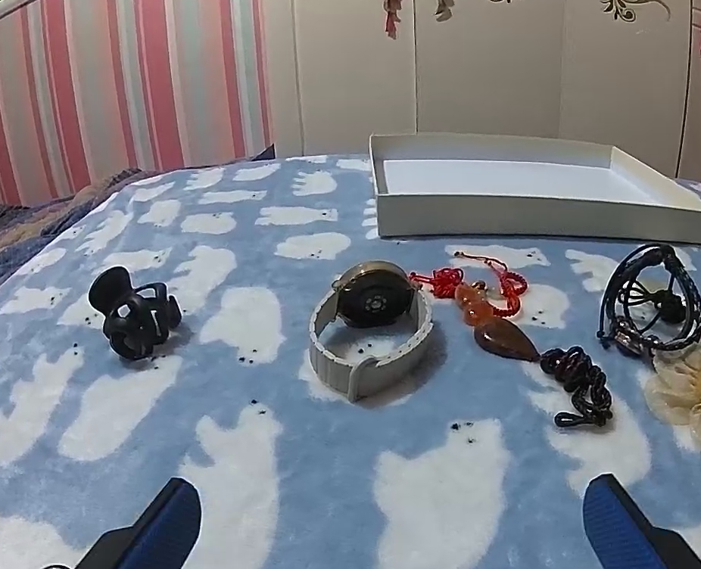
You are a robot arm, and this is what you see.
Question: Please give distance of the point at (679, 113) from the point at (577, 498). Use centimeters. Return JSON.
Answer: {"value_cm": 139.2}

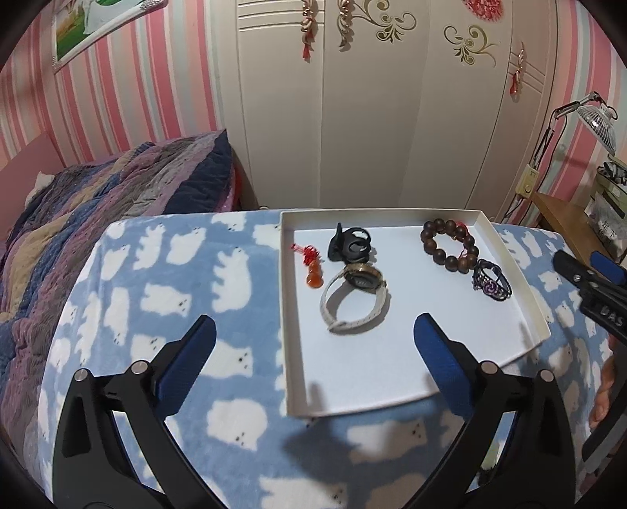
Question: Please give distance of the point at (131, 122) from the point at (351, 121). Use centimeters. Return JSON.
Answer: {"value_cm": 164.0}

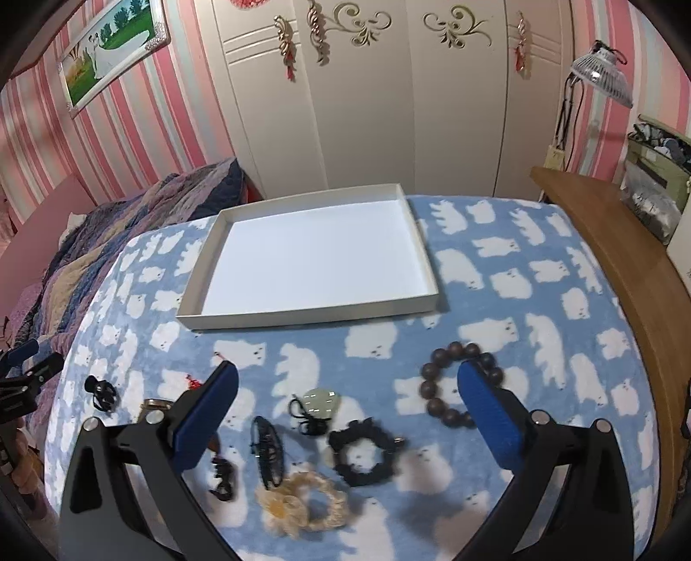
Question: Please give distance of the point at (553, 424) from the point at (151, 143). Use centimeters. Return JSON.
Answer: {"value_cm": 238.5}

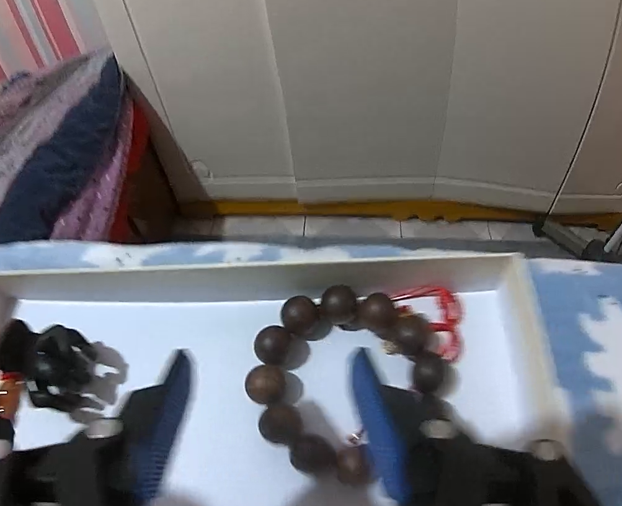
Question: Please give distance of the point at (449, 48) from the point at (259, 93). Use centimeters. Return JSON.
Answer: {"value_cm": 45.4}

